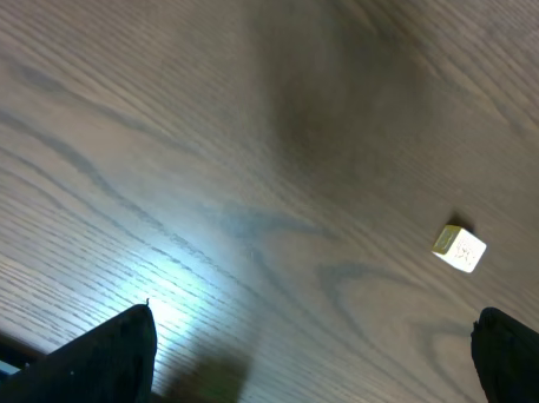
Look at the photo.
(1) Test: the block at (458, 248) width greater than 50 millimeters? Reply YES or NO.
Solution: NO.
